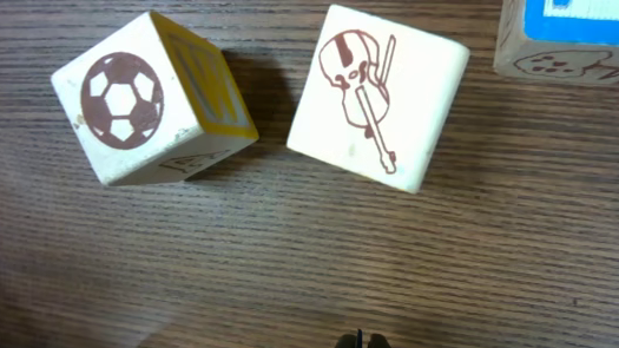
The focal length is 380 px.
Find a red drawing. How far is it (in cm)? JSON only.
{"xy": [567, 64], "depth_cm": 8.1}
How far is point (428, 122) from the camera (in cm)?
7.4
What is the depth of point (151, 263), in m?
0.12
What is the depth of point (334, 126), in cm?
7.8
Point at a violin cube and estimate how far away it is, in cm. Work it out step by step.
Location: (386, 71)
Edges: (352, 172), (401, 25)
Span in the image = sqrt((401 - 352)^2 + (172 - 25)^2) = 155 px
Physical span: about 3.0 cm
Depth = focal length * physical span / span in the image = 380 * 3.0 / 155 = 7.4 cm
